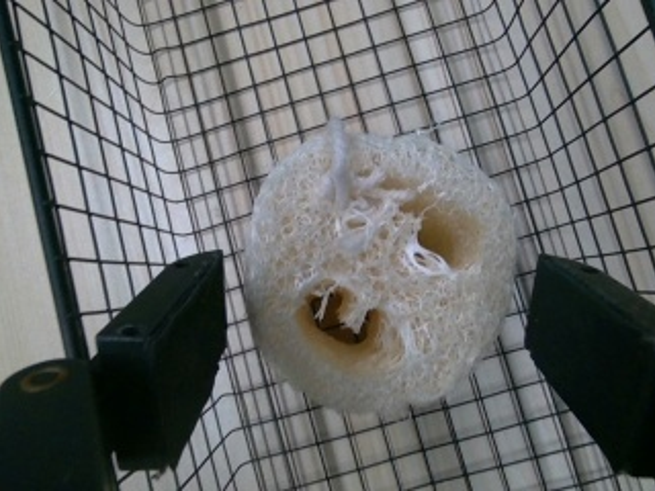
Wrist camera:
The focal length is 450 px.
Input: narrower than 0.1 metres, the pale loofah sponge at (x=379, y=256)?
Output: yes
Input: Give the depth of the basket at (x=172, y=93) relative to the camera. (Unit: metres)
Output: Seen from the camera, the basket at (x=172, y=93) lies at a depth of 0.19 metres.
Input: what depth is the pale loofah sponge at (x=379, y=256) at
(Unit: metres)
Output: Looking through the camera, the pale loofah sponge at (x=379, y=256) is about 0.09 metres away.
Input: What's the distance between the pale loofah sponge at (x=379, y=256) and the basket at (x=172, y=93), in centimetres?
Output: Going straight from the pale loofah sponge at (x=379, y=256) to the basket at (x=172, y=93) covers 14 centimetres.
